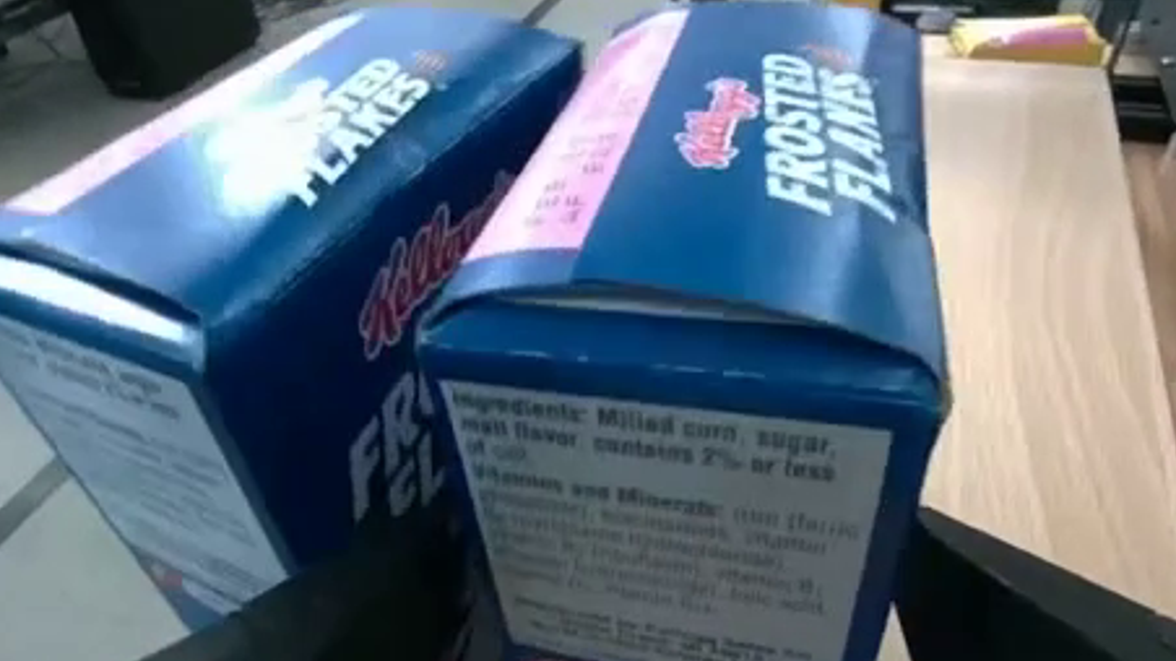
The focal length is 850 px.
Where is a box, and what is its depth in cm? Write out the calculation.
Location: (682, 339)
Edges: (462, 455), (942, 416)
Apparent size = sqrt((942 - 462)^2 + (455 - 416)^2) = 482 px
Actual size: about 4.1 cm
Distance = focal length * actual size / apparent size = 850 * 4.1 / 482 = 7.2 cm
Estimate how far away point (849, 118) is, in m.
0.089
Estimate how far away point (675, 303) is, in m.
0.068
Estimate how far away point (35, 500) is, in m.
1.614
